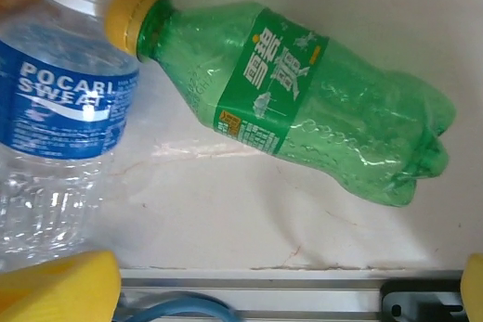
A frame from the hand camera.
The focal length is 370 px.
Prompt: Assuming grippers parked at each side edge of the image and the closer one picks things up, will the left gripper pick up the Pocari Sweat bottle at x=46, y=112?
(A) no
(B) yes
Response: (B) yes

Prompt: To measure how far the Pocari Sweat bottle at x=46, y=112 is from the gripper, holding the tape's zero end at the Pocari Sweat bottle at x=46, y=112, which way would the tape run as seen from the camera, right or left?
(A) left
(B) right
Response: (B) right

